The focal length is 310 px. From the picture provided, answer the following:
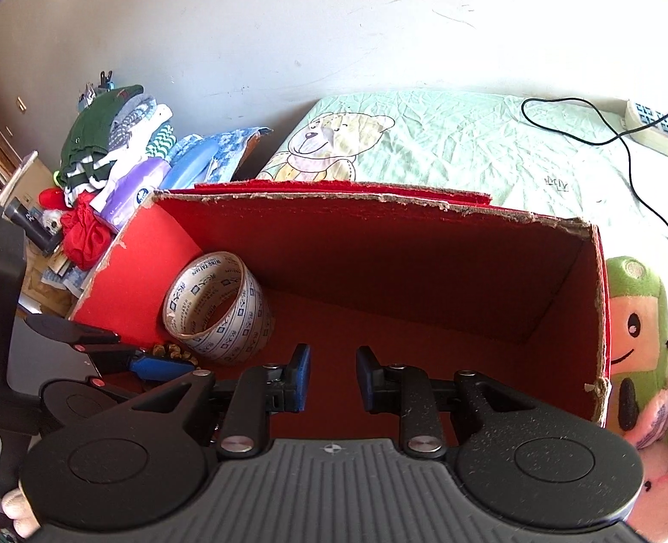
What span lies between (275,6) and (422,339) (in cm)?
54.8

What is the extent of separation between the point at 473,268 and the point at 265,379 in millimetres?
122

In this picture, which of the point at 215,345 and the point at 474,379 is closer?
the point at 474,379

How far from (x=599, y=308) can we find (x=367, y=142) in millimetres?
366

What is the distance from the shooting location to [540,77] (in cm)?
34.4

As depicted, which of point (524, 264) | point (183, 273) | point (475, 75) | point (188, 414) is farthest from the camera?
point (475, 75)

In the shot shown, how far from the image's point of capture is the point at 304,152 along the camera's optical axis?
42.3 centimetres

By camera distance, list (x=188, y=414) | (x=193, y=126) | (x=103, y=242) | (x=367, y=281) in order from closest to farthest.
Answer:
(x=188, y=414) → (x=367, y=281) → (x=103, y=242) → (x=193, y=126)

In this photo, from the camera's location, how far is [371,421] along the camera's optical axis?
0.20 m

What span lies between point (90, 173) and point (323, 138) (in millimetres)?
475

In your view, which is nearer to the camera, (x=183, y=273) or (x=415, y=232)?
(x=415, y=232)

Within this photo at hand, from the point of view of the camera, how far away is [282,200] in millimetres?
168

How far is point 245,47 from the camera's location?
480 mm

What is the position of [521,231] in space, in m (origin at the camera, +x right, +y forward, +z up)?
(0.083, 0.123, 0.018)

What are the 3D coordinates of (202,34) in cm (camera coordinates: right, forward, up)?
(-26.1, 46.5, 47.3)

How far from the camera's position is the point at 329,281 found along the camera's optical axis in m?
0.23

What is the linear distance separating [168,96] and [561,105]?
2.723 ft

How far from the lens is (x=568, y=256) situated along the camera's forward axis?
11.8 centimetres

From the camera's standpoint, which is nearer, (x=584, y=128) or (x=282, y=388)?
(x=282, y=388)

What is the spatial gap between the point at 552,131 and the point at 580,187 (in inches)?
4.46

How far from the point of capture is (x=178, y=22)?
44.2 cm

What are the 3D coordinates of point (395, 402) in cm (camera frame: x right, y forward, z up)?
(1.9, 9.0, -4.0)

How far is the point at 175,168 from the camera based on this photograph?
491 millimetres
